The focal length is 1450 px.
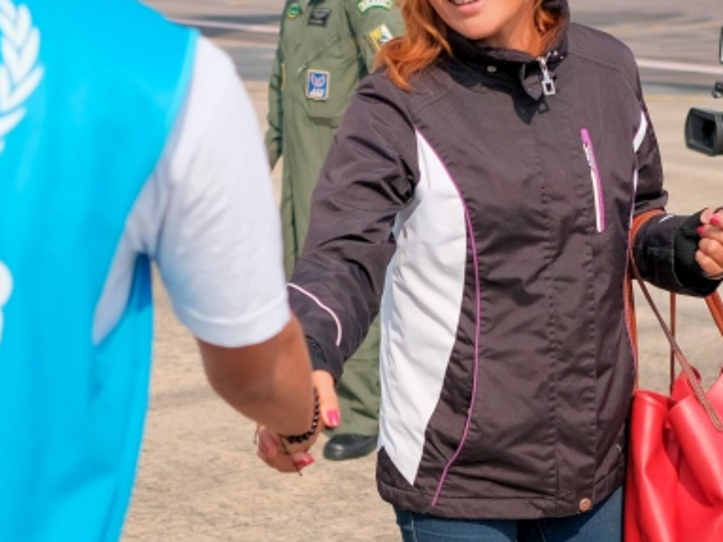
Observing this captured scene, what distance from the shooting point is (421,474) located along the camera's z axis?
2596mm

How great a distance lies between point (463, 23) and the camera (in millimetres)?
2645

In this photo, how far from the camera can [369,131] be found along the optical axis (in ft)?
8.45

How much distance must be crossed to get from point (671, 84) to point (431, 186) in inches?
585

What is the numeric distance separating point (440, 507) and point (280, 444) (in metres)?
0.61

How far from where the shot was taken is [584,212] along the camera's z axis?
8.62 ft

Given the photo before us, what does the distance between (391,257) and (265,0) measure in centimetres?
2740

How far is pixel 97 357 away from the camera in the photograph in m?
1.35

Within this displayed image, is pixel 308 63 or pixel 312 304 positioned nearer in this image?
pixel 312 304

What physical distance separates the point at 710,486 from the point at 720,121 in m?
1.54

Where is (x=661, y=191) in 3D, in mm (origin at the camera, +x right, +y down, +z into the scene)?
(612, -163, 2958)

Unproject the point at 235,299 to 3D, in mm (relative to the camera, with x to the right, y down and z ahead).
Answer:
(-124, 27, 1422)

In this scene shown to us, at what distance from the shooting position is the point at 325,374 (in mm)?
2228

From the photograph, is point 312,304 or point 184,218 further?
point 312,304

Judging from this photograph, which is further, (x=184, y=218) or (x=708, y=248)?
(x=708, y=248)

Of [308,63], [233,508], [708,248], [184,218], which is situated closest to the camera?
[184,218]

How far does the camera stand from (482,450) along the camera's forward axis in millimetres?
2583

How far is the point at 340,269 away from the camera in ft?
7.94

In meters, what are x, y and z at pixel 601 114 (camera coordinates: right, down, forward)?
(0.45, -0.29, 2.70)

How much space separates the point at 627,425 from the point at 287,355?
1378 mm

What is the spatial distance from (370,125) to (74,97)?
54.0 inches

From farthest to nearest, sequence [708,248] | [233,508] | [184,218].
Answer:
[233,508], [708,248], [184,218]

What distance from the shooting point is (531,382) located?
260cm
